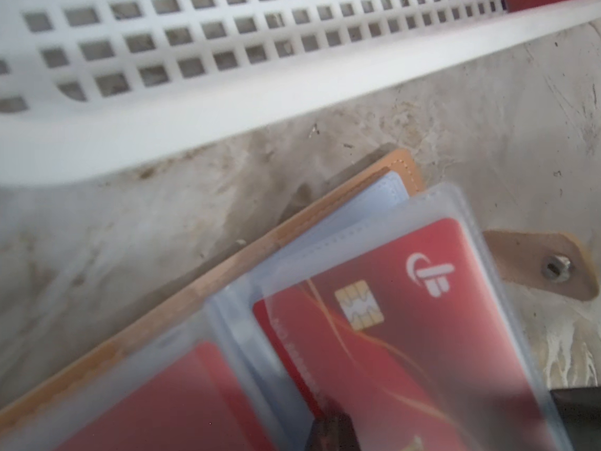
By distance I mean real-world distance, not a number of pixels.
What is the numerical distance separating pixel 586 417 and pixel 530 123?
0.461ft

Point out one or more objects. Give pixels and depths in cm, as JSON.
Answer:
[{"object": "red VIP credit card", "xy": [405, 355], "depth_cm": 7.8}]

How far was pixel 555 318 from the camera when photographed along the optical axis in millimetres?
162

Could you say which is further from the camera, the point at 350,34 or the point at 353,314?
the point at 350,34

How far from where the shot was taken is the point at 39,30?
0.266 ft

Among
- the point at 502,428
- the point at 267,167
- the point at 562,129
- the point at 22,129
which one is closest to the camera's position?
the point at 22,129

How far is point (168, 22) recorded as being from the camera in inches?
3.65

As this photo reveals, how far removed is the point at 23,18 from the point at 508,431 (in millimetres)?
133

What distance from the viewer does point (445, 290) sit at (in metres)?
0.07

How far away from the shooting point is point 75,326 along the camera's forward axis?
0.264 ft

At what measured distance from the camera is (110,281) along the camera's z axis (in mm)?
84

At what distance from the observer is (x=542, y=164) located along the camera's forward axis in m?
0.17

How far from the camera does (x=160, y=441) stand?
0.251ft

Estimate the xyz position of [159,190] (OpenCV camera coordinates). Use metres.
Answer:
(-0.034, -0.008, 0.091)

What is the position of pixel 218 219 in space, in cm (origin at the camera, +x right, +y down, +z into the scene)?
(-2.1, -0.1, 9.6)

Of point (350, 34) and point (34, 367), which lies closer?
point (34, 367)

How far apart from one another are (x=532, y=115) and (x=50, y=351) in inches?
8.17
